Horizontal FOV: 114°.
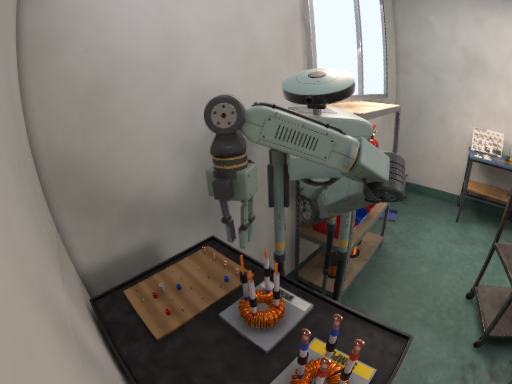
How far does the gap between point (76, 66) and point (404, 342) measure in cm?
113.5

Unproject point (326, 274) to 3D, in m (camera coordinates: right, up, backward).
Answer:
(0.415, -0.486, -1.419)

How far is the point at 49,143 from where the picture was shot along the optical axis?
0.594 m

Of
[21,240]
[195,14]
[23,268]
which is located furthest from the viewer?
[195,14]

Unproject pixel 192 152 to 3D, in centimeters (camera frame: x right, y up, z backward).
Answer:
(-25.5, 15.8, -99.9)

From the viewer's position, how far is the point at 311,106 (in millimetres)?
788

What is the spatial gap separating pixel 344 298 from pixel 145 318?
1561 mm

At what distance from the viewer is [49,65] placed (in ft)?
1.716

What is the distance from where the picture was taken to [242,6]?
0.959m

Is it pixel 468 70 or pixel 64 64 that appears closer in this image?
pixel 64 64

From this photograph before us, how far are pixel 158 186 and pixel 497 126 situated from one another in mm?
3550

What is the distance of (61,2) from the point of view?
0.469 metres

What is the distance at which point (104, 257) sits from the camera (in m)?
0.812

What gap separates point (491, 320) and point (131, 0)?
8.268 feet

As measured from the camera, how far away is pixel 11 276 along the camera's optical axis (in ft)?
0.419

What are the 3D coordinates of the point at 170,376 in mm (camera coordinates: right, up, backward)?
(-169, -365, -396)

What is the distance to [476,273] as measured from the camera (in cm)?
160.9

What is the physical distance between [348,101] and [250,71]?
3.321 feet

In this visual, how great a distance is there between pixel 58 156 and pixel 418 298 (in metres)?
2.254

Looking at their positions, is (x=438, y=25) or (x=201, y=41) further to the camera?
(x=438, y=25)

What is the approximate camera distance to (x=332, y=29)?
1501 millimetres

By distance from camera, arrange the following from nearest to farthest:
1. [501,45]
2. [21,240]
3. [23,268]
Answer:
[23,268] < [21,240] < [501,45]

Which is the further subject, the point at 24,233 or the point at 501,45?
the point at 501,45
